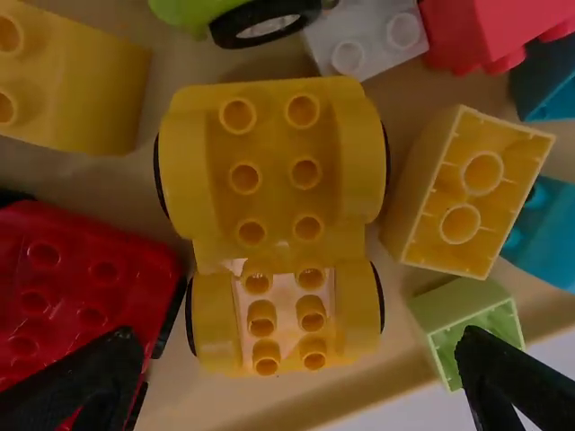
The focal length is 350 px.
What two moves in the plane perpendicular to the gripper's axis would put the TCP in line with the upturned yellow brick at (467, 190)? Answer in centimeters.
right: 5.0, up: 3.5
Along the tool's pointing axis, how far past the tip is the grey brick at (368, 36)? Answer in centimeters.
4.0
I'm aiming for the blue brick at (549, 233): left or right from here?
right
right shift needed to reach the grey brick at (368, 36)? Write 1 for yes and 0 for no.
1
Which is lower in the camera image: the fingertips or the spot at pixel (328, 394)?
the spot at pixel (328, 394)
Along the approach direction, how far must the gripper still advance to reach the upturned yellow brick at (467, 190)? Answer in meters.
0.026
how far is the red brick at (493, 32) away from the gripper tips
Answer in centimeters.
9.1
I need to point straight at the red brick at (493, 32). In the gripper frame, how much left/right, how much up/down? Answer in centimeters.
right: 4.5, up: 7.6
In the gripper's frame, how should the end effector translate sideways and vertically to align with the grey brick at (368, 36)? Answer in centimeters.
right: 2.0, up: 7.6
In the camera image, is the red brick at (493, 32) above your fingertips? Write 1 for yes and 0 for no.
1
